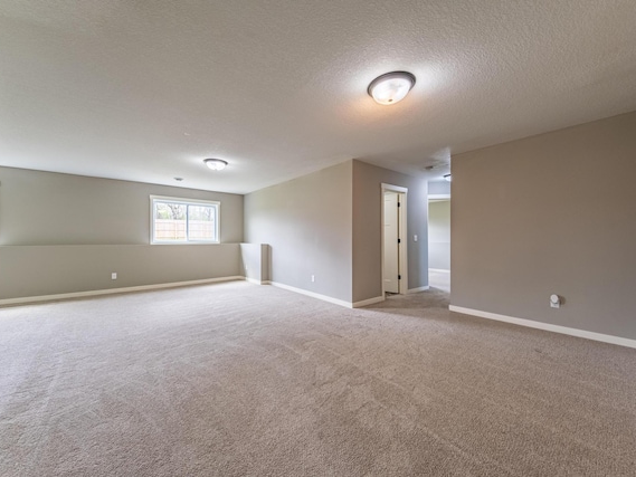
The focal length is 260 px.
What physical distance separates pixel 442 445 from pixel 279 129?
3115 mm

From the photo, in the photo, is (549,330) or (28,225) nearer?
(549,330)

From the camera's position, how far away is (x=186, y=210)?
6.50 metres

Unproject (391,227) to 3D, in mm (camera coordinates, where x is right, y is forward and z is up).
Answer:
(1515, 5458, 236)

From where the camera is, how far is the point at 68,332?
296 cm

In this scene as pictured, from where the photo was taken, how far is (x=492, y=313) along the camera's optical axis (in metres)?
3.72

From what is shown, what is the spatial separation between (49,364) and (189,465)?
201 centimetres

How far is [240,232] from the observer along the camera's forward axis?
24.4 feet

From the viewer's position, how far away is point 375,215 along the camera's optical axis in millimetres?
4611

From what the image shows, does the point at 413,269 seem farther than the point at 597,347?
Yes

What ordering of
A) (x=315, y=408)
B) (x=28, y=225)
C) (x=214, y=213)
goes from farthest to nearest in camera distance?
(x=214, y=213), (x=28, y=225), (x=315, y=408)

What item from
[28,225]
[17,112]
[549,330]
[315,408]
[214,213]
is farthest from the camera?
[214,213]

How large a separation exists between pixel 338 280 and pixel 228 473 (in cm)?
334

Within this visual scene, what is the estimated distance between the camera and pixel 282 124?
9.49 feet

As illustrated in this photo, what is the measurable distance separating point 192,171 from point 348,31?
417 cm

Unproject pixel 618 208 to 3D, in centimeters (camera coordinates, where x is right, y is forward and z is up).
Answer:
(314, 288, 32)

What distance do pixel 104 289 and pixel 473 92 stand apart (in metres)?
6.83

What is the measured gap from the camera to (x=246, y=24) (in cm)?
155

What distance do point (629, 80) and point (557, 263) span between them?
1.89 m

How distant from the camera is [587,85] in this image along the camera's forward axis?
230 centimetres

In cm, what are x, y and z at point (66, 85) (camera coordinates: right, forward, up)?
(-213, 205, 129)

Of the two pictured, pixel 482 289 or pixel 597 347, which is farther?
pixel 482 289

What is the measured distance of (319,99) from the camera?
2.39m
